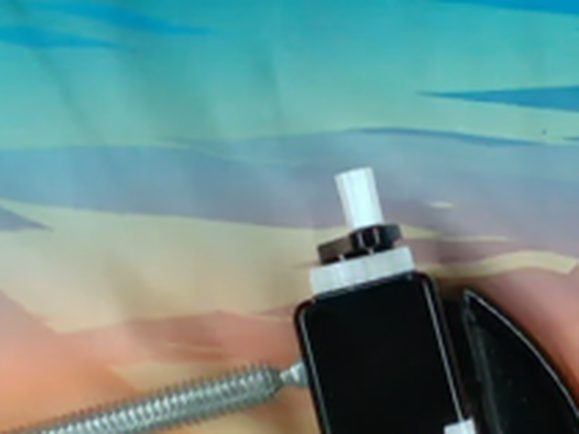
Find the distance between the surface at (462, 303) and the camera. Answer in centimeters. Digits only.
41.8

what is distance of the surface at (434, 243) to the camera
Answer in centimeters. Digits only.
43.9

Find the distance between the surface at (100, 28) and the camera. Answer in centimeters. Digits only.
45.1

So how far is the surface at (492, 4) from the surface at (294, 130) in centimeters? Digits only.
8.4

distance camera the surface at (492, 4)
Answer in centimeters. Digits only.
43.8

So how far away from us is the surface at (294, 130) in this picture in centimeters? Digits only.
44.4

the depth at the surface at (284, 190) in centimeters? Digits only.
44.4

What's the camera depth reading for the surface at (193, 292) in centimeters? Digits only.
44.7

